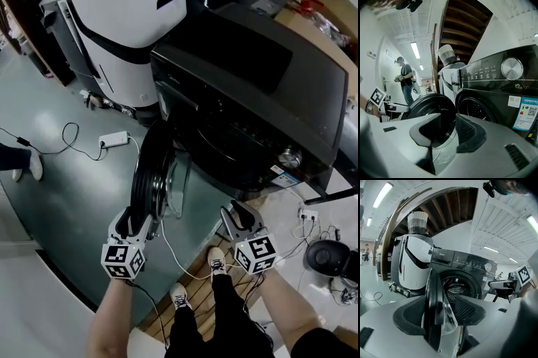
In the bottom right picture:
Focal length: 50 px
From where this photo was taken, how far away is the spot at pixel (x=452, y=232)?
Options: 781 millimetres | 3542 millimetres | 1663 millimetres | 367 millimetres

1663 millimetres

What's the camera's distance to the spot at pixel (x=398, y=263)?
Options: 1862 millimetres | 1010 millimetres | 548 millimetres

548 millimetres

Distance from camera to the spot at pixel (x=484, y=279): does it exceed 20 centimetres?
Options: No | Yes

Yes

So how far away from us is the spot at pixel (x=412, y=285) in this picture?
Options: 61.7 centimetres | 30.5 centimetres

61.7 centimetres

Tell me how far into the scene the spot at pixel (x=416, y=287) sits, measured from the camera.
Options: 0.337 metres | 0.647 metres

0.647 metres

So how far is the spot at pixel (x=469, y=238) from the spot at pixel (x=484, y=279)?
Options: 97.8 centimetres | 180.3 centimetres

180.3 centimetres

